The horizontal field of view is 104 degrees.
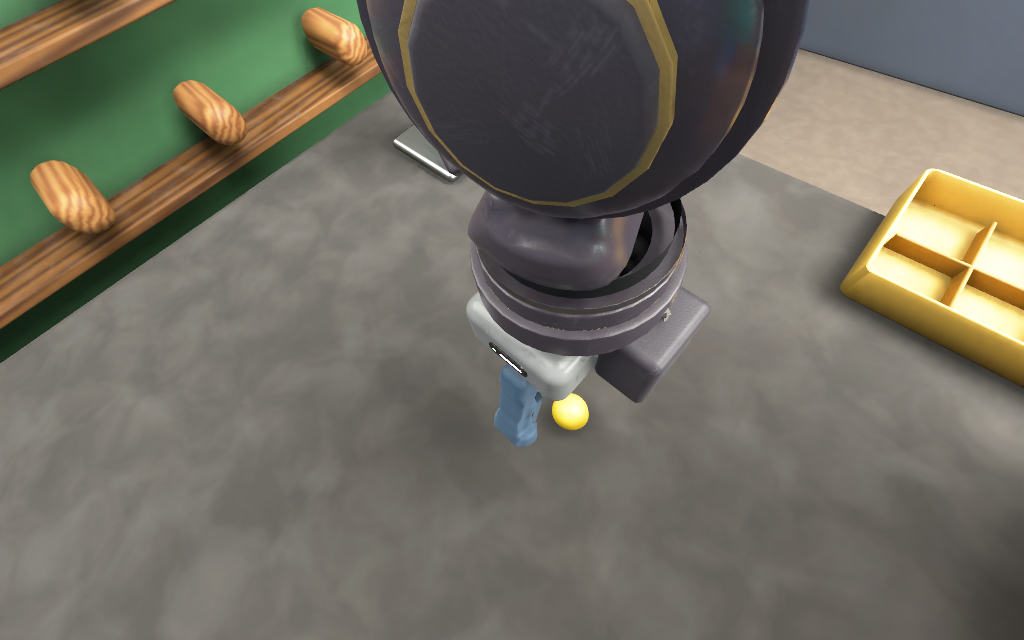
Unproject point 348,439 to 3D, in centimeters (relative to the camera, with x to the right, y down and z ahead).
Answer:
(-12.5, 9.1, 30.7)

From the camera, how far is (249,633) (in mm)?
255

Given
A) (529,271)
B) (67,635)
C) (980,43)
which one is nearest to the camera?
(529,271)

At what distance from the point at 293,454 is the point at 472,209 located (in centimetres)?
26.7

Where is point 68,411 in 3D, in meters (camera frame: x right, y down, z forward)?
(-0.378, 0.078, 0.342)

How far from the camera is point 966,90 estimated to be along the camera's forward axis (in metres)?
1.398

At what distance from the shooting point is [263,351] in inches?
13.80

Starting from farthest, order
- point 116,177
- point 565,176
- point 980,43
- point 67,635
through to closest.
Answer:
point 980,43 > point 116,177 > point 67,635 > point 565,176

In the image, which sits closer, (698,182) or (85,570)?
(698,182)

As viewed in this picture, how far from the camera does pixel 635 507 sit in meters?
0.266

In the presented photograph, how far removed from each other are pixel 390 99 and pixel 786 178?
17.83 inches

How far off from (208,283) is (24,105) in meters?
1.000

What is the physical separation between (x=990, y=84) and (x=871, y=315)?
1864 mm

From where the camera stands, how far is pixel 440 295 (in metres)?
0.359

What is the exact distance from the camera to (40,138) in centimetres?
91.7

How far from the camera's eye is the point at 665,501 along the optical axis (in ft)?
0.873

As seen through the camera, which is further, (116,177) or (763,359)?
(116,177)

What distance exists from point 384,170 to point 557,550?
40.1cm

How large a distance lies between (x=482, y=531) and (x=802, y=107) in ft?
6.155

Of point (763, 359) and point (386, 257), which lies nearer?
point (763, 359)

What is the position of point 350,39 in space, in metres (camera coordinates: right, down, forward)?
(-0.422, -0.733, 1.049)

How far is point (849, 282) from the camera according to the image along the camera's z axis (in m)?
0.310

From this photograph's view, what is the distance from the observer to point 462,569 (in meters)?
0.260
